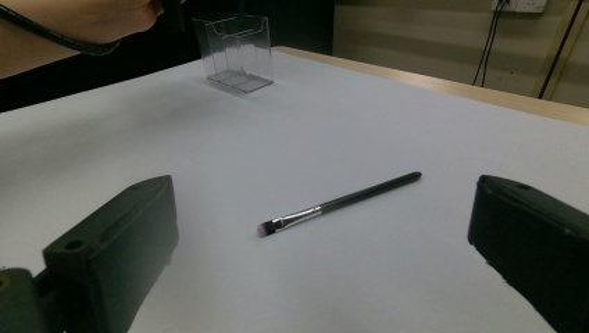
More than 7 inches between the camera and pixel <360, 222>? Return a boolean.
true
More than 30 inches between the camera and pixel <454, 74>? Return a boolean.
true
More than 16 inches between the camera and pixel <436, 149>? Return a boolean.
false
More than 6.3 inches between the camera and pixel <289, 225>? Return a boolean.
true
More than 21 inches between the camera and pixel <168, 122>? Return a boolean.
false
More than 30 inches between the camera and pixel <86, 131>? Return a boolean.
false
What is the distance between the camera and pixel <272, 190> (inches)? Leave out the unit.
11.0
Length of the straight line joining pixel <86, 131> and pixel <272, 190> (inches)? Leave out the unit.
12.2
